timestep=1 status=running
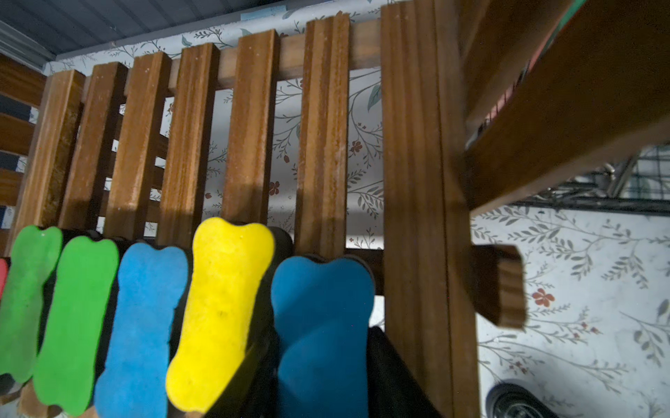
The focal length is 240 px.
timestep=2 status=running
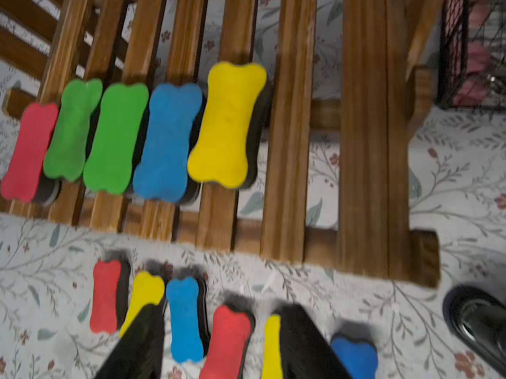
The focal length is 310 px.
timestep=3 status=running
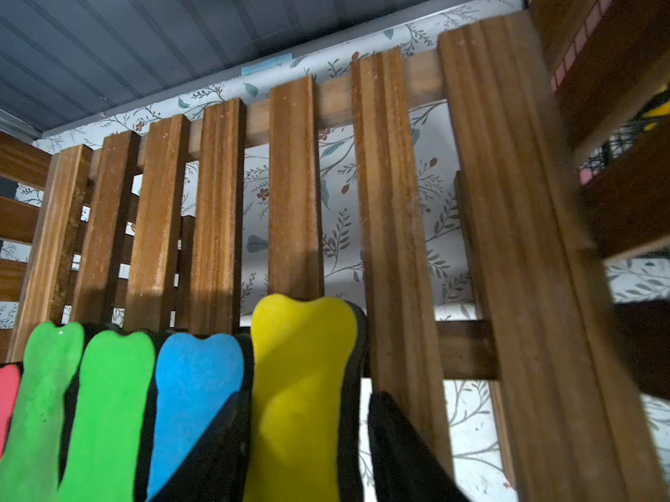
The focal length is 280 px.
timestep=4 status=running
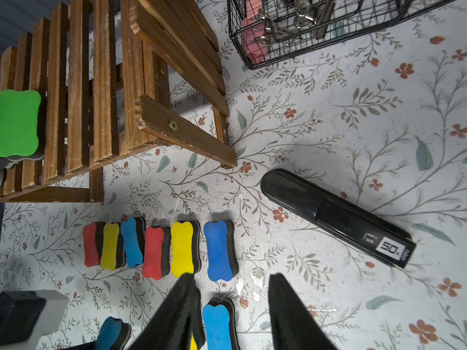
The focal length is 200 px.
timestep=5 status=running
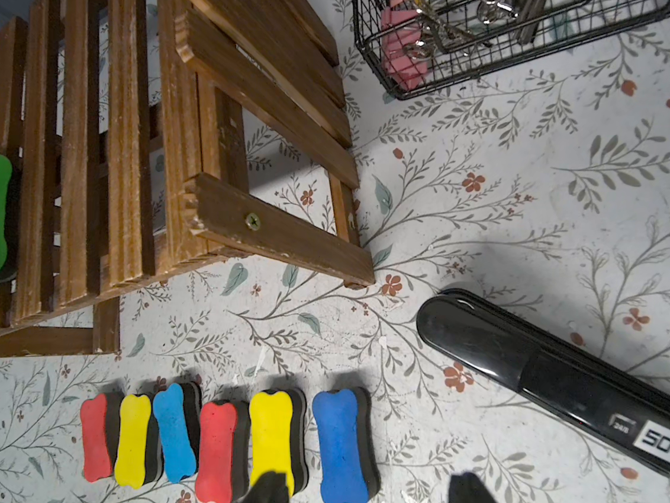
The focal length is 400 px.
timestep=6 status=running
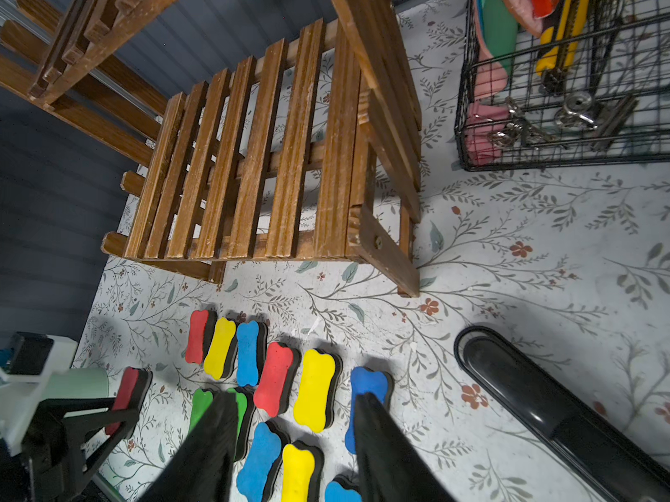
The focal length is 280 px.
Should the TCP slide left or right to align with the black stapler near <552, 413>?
right
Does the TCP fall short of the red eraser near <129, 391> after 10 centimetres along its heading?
yes
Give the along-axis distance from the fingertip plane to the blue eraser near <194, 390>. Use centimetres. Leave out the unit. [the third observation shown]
0.7
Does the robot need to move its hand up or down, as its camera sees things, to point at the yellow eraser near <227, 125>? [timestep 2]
up
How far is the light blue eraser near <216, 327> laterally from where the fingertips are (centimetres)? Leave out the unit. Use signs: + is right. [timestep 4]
-2.2
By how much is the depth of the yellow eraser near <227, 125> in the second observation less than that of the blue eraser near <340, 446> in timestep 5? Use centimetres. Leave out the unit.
9.1
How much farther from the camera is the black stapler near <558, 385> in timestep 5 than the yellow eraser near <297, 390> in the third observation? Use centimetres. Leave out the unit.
11.4
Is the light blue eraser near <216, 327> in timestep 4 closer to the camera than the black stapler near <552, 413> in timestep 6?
no
